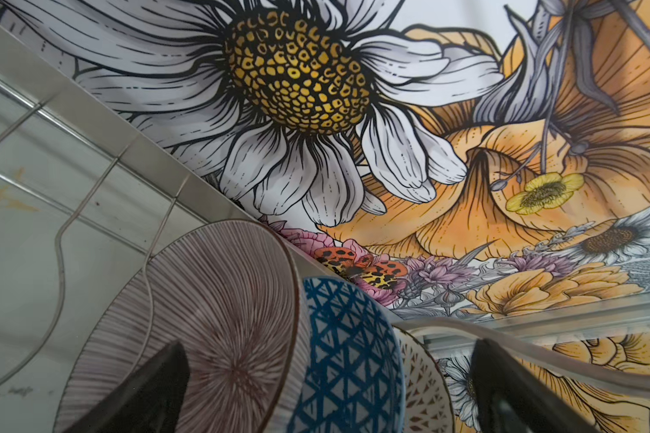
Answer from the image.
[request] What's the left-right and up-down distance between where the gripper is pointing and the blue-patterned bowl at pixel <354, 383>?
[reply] right by 18 millimeters; down by 106 millimeters
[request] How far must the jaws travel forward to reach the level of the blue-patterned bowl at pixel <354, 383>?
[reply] 57 millimeters
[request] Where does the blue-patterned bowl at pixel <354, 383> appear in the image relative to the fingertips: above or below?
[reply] below
